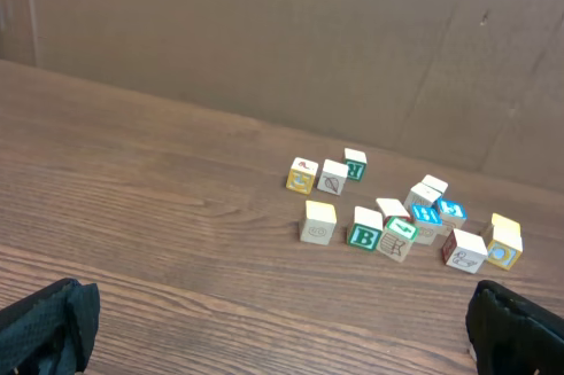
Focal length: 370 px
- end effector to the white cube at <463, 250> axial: 23 centimeters
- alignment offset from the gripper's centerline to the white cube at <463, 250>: 20 centimeters right; 17 centimeters down
